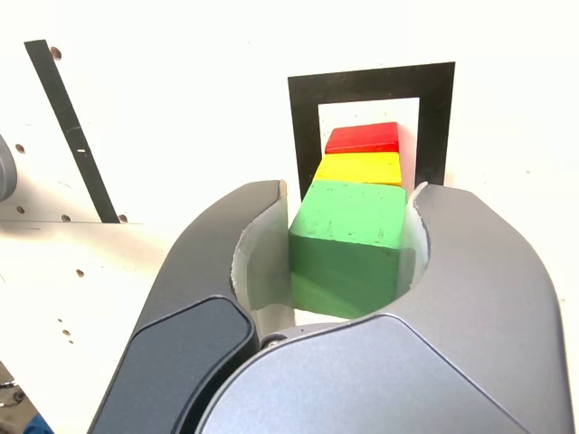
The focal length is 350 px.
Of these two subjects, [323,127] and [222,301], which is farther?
[323,127]

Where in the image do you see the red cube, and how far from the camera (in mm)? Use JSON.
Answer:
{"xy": [364, 137], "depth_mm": 203}

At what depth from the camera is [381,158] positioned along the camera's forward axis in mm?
182

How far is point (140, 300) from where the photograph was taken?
366 mm

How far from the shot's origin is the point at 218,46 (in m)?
0.223

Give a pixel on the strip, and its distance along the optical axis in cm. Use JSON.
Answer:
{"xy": [68, 126], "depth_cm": 27.9}

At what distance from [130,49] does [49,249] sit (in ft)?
0.771

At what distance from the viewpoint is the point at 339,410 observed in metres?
0.050

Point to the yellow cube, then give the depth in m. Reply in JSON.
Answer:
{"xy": [357, 168], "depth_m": 0.176}

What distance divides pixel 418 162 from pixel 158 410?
0.215 metres

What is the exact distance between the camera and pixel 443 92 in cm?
20.7

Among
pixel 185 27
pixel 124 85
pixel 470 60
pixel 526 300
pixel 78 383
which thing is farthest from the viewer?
pixel 78 383

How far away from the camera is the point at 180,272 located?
81mm

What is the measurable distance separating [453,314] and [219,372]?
42mm

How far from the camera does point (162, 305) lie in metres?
0.074

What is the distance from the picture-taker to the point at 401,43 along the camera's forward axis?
0.200m

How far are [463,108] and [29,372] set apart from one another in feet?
2.063

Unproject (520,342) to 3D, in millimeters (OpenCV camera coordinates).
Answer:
(37, 20, 56)

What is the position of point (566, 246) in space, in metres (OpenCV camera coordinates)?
(0.188, 0.019, 0.234)

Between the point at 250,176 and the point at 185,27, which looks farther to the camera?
the point at 250,176
